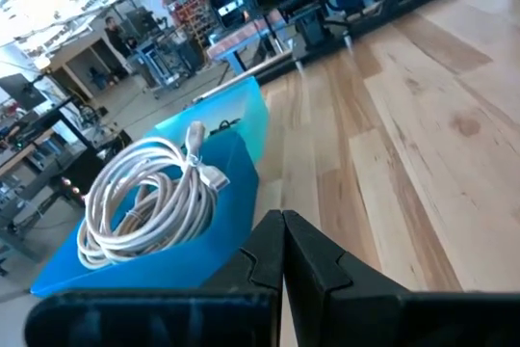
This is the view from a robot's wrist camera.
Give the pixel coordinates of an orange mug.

not in the image

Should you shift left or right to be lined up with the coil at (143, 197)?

left

